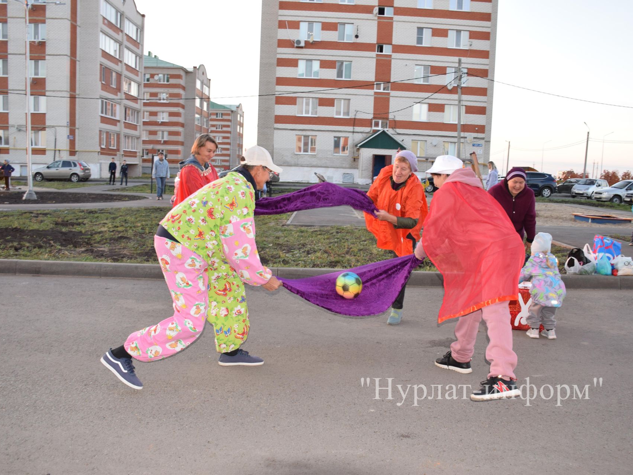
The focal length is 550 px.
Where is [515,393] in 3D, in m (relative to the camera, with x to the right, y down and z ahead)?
(1.54, 1.21, 4.24)

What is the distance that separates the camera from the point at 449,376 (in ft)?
15.8

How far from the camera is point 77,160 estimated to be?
45.8m

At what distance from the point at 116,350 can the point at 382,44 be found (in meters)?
46.7

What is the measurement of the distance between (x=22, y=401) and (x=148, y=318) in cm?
249

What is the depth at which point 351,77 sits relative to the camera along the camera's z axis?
47382 millimetres

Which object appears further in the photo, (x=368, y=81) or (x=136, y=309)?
(x=368, y=81)

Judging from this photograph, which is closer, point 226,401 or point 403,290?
point 226,401

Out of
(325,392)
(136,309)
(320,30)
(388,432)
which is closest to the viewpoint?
(388,432)

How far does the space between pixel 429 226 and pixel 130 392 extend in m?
2.73

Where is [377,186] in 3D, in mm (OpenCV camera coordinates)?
(692, -584, 6233)

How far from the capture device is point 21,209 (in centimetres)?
1794

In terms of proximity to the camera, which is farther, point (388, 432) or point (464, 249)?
point (464, 249)

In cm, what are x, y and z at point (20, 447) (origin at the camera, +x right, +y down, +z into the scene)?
(-179, 127, 334)

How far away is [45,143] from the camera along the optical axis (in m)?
48.1

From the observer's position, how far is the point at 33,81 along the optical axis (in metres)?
47.5

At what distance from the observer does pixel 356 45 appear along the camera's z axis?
154ft

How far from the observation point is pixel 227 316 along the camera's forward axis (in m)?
4.59

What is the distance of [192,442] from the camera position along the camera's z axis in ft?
11.4

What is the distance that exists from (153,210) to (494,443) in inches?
651

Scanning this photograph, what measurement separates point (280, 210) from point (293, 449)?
261 centimetres

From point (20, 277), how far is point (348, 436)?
6.97 m

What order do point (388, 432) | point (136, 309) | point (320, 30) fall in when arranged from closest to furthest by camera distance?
point (388, 432), point (136, 309), point (320, 30)
